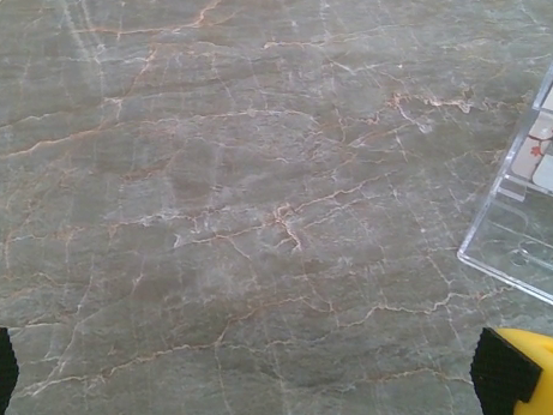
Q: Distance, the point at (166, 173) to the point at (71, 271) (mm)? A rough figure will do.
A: 59 millimeters
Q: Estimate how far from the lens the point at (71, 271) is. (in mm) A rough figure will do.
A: 184 millimeters
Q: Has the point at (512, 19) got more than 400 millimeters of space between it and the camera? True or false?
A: false
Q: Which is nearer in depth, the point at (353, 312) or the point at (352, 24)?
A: the point at (353, 312)
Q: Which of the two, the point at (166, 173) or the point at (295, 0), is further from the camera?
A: the point at (295, 0)
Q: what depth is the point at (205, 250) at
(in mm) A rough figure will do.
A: 189 millimeters
